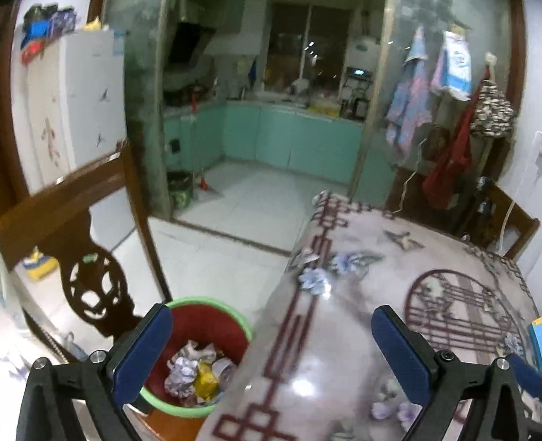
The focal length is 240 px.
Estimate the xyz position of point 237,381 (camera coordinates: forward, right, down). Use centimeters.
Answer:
(27.8, -4.8, 22.7)

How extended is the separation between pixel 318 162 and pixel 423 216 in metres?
1.659

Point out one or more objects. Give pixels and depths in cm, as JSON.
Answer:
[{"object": "bin", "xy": [212, 301], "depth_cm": 44.8}, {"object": "counter", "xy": [352, 328], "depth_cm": 35.5}]

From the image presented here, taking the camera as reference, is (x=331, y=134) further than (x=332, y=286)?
Yes

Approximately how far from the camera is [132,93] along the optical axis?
1.255 m

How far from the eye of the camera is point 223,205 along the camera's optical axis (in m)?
2.024

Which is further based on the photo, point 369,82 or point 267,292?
point 369,82

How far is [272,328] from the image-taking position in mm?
348

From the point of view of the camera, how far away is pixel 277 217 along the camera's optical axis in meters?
1.951

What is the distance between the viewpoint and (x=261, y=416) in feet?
0.741

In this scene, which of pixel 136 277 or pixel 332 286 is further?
pixel 136 277

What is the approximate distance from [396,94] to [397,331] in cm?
112.6

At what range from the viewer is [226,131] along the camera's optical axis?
8.840 ft

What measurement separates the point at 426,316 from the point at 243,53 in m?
3.347

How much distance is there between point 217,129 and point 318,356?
103.31 inches

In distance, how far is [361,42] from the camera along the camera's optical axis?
213.8 centimetres

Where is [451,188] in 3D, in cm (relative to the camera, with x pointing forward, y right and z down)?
(94.9, 91.8, -17.7)

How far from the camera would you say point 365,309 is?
0.389 meters
